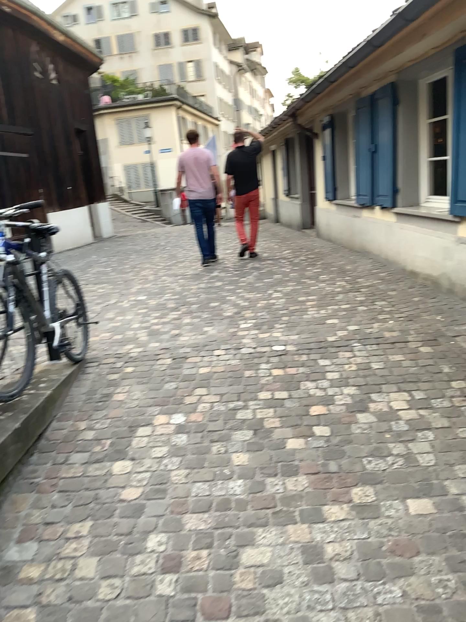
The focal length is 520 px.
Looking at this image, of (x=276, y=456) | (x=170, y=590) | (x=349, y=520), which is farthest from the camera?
(x=276, y=456)

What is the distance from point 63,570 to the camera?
1.85 meters

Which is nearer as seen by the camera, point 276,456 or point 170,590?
point 170,590

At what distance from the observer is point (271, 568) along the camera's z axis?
5.84 ft

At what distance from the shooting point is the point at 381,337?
12.1 ft

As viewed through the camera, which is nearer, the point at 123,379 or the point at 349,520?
the point at 349,520

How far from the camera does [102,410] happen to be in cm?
298

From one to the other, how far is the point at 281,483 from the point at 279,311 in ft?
8.02

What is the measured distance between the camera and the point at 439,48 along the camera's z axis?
4203 mm

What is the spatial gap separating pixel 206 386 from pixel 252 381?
283 mm

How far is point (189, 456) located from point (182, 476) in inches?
5.8

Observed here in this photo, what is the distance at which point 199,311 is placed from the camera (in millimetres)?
4746

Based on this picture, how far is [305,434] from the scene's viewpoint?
256 cm

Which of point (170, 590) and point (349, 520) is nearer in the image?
point (170, 590)

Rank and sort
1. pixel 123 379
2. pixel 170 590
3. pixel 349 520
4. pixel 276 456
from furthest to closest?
1. pixel 123 379
2. pixel 276 456
3. pixel 349 520
4. pixel 170 590

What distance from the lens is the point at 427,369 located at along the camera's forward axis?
3.11 m

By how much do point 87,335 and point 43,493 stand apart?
51.3 inches

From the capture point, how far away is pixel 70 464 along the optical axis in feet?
8.17

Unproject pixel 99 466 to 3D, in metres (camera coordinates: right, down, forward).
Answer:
(-0.64, 0.74, 2.45)

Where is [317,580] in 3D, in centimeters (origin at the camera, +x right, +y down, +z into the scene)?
(28, 90, 172)

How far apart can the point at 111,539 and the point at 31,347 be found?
1.11 m

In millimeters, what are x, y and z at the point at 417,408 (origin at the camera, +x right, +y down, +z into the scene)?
(952, 513, 2688)

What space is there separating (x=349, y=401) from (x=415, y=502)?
0.86m
